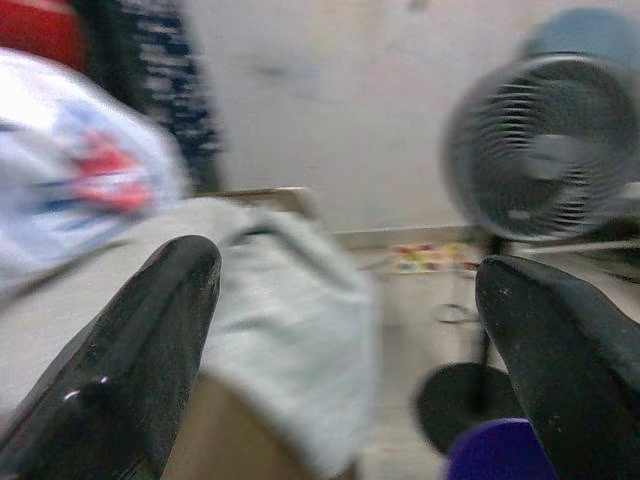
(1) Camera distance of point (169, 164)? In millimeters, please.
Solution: 433 millimeters
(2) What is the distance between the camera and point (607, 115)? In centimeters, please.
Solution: 54.9 centimeters
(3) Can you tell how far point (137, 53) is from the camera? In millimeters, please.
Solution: 872 millimeters
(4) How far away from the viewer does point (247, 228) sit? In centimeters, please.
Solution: 32.0 centimeters
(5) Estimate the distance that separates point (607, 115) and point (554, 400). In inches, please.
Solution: 24.4 inches
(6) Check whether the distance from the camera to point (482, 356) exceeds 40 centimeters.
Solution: yes
